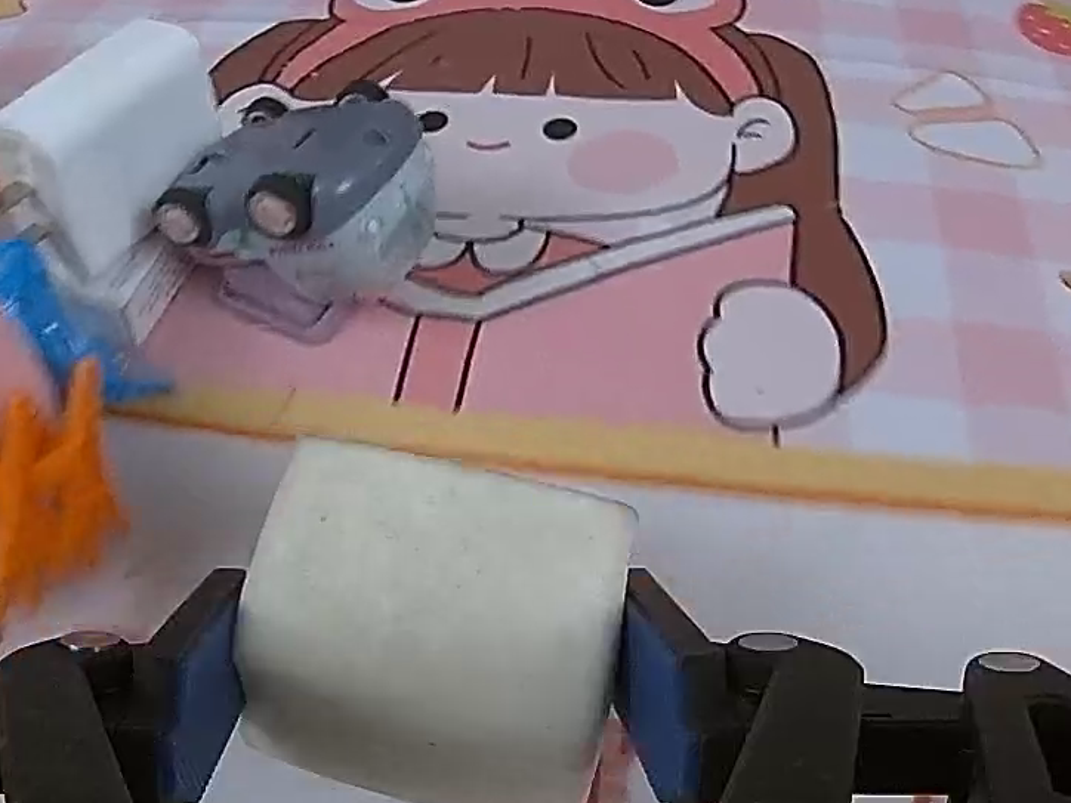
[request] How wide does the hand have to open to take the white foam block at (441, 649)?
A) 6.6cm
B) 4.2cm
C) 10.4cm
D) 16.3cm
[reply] B)
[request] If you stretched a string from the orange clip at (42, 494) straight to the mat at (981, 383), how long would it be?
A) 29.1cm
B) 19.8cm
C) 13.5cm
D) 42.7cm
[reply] B)
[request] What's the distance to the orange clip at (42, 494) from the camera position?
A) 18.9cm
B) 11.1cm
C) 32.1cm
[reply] A)
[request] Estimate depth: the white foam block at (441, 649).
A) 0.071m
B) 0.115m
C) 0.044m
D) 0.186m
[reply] B)
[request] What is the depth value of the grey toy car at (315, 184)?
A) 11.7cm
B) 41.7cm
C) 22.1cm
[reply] C)
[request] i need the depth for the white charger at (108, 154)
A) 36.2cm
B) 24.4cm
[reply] B)
